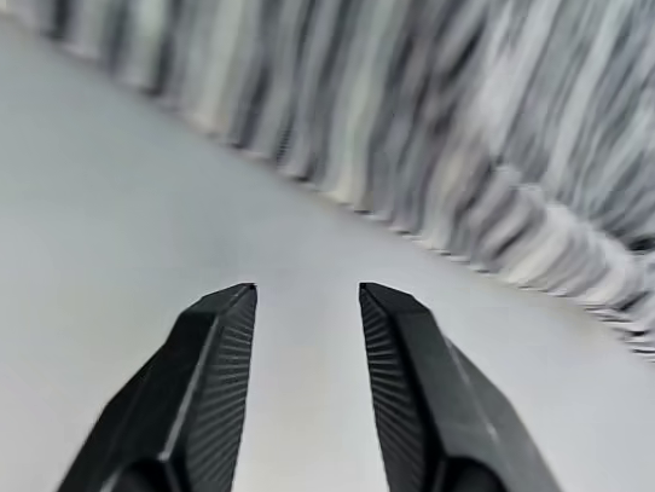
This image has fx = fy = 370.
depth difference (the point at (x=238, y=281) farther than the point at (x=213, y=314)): 2.9 centimetres
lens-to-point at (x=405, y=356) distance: 6.2 centimetres
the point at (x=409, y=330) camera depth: 6.7 centimetres
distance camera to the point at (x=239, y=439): 7.5 centimetres
